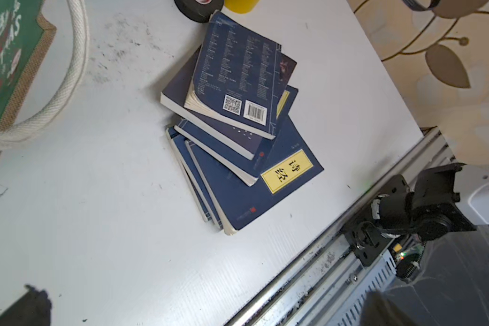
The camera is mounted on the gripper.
Left of the end effector or right of it, where's the dark-covered book seen at <236, 90>? Right
The dark book seen at <240, 202> left of the gripper? No
Please estimate how far the dark book seen at <240, 202> lies ahead of the gripper tips along its pointing axis. 265 millimetres
Checking: how far is the dark-covered book seen at <236, 90> from my camera right now? 441 millimetres
